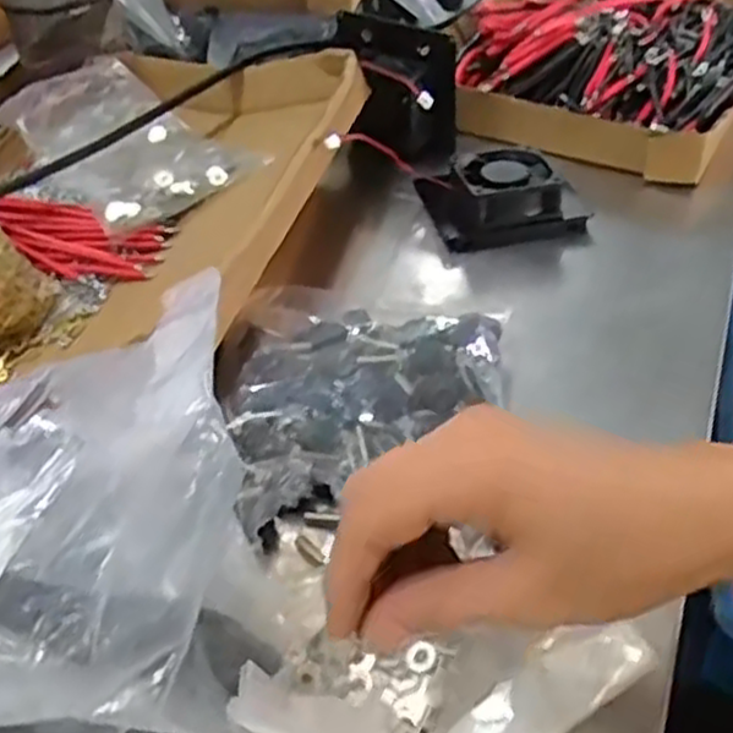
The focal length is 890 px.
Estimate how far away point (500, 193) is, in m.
0.55
